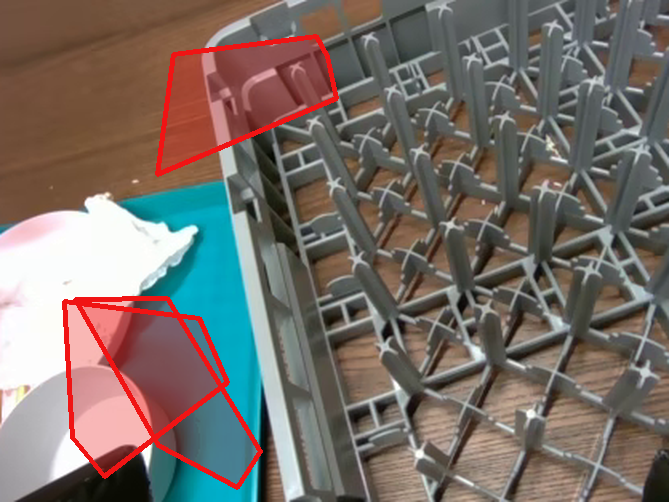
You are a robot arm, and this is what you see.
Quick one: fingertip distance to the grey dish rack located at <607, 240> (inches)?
The grey dish rack located at <607, 240> is 11.0 inches away.
